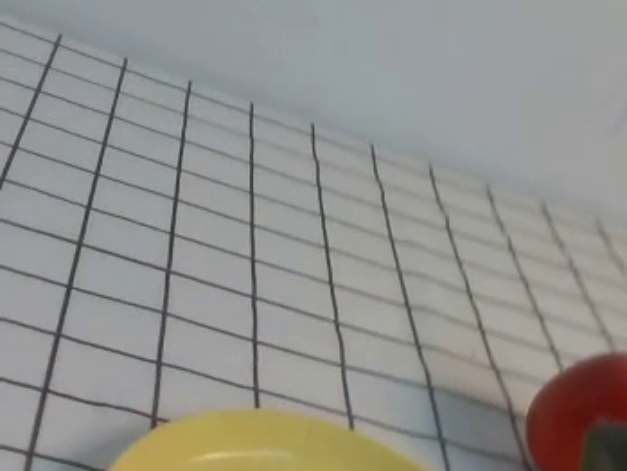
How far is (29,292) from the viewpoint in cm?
50.2

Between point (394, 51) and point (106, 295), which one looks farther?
point (394, 51)

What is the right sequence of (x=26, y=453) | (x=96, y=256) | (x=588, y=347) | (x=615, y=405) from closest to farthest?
(x=26, y=453) < (x=615, y=405) < (x=96, y=256) < (x=588, y=347)

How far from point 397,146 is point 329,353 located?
0.293 metres

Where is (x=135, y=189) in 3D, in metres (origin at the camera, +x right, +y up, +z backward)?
(-0.103, 0.027, -0.623)

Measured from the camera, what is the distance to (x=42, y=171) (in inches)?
23.54

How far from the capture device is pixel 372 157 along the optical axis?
80.5 cm

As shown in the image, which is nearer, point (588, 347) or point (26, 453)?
point (26, 453)

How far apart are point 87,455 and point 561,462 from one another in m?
0.220

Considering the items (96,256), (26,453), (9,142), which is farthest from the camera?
(9,142)

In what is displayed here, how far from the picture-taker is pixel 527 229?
2.643ft

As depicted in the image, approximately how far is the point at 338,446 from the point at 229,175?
25.7 cm

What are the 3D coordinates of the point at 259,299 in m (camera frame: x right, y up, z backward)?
(-0.029, -0.034, -0.578)

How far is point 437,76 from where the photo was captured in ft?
2.595

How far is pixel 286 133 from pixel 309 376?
0.918ft

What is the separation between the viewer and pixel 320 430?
1.556ft

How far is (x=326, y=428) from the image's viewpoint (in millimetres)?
475

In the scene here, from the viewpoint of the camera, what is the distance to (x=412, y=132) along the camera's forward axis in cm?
81.6

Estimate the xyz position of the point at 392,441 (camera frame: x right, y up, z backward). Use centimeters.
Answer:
(3.8, -9.9, -51.9)

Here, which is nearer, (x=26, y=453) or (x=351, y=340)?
(x=26, y=453)

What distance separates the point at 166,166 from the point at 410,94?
0.217 metres

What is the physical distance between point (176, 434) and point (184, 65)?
15.58 inches

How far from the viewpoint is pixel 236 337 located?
53.9cm
